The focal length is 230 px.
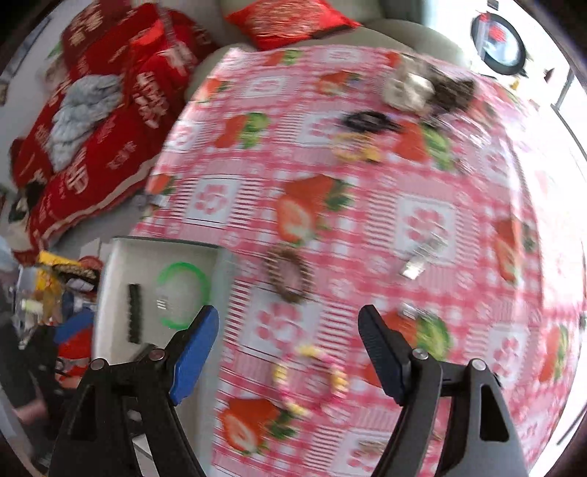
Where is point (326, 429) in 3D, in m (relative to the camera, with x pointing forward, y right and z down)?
(0.165, 0.037, 0.172)

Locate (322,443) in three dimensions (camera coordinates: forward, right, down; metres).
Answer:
(0.161, 0.035, 0.190)

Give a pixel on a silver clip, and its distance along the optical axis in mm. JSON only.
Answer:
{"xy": [422, 257], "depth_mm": 191}

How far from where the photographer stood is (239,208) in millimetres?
256

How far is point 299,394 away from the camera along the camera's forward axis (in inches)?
7.16

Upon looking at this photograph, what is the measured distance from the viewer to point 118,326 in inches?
9.94

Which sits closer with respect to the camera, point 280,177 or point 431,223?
point 431,223

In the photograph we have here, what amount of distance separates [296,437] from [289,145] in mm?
334

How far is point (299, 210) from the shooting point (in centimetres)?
23.6

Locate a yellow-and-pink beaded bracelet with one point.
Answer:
[312, 378]

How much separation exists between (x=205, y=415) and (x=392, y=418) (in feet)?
0.598

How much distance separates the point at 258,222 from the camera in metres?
0.245

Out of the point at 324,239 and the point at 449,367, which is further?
the point at 324,239

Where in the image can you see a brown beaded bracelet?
(290, 273)

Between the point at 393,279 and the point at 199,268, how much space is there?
0.657 feet

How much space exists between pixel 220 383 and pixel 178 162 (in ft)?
1.072

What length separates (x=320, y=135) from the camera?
0.260 metres

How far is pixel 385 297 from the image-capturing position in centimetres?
19.1

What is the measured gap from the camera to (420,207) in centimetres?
20.4

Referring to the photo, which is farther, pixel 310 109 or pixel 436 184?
pixel 310 109
